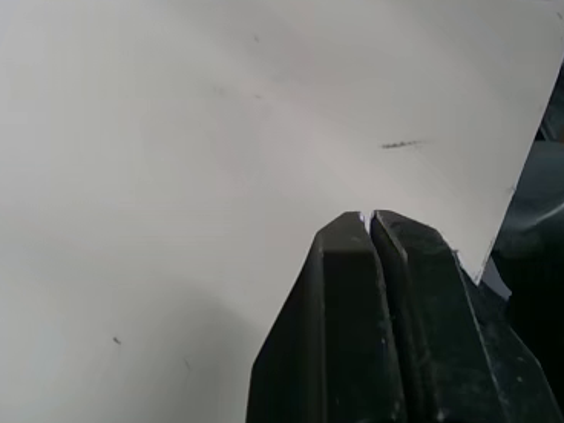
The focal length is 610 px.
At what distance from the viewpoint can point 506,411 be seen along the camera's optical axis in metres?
0.058

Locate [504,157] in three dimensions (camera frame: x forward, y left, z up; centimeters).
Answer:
(21.4, -8.1, 2.0)

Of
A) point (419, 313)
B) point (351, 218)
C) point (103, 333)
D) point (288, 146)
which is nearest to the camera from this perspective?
point (419, 313)

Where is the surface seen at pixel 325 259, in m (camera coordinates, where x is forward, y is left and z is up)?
(0.074, -0.005, -0.006)

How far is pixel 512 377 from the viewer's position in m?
0.061

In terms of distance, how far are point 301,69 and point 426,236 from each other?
0.118 m

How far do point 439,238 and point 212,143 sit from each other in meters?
0.094

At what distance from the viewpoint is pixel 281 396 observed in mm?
63

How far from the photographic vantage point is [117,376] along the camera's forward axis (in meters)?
0.127

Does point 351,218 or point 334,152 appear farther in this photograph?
point 334,152

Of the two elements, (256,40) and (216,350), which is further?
(256,40)

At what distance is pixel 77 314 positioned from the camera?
5.07 inches

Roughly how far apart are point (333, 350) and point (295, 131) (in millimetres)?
120

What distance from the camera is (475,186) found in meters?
0.201

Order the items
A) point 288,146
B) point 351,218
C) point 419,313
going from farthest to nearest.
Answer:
point 288,146 > point 351,218 > point 419,313

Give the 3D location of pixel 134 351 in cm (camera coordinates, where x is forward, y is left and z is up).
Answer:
(13.0, 3.1, -2.9)

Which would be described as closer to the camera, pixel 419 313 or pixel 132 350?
pixel 419 313

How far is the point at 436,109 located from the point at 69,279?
135 millimetres

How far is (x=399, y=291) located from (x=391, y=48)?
15.8 cm

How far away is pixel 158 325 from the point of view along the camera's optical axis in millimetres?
135

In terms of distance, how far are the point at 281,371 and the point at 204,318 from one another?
7.6cm

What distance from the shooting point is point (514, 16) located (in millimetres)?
256

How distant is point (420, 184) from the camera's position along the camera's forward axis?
19.0 cm
